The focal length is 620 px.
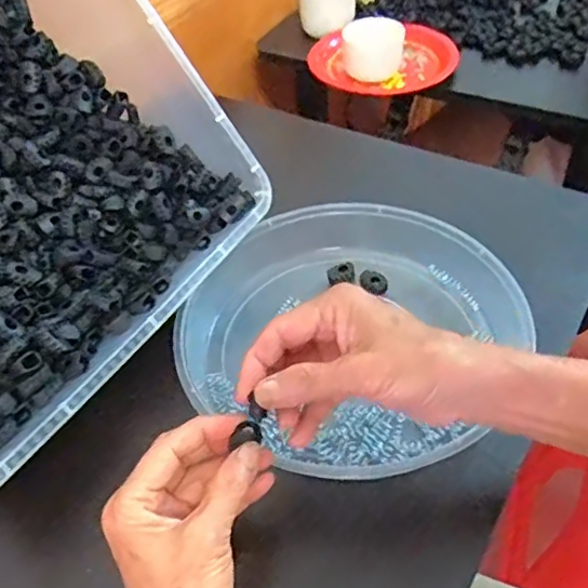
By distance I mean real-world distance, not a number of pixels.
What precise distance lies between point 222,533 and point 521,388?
160 millimetres

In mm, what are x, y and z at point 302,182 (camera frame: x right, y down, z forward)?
(9, -126, 705)

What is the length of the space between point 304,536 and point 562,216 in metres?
0.36

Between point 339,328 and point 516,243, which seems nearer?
point 339,328

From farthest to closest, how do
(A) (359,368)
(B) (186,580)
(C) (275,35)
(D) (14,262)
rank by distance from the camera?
(C) (275,35)
(D) (14,262)
(A) (359,368)
(B) (186,580)

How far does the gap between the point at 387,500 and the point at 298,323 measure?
0.14 meters

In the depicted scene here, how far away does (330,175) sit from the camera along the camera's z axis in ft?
2.25

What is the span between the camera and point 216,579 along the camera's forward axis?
0.27m

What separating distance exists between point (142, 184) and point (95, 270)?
3.10 inches

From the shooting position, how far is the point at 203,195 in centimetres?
47.4

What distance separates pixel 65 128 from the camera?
45.4 cm

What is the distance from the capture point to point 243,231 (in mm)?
458

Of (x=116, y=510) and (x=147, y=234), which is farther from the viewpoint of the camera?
(x=147, y=234)

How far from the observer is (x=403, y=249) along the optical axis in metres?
0.50

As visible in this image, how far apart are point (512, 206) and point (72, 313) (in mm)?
400

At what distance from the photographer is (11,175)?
0.43m

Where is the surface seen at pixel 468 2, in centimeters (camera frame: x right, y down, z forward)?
(22.3, -37.2, 81.0)

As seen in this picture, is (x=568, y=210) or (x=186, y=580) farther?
(x=568, y=210)

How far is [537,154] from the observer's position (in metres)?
0.82

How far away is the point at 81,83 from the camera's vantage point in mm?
460

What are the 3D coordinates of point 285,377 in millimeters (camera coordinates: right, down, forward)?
(-4, 42, 312)

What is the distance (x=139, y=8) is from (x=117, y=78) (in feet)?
0.21

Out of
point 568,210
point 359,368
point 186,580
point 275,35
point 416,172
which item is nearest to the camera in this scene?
point 186,580
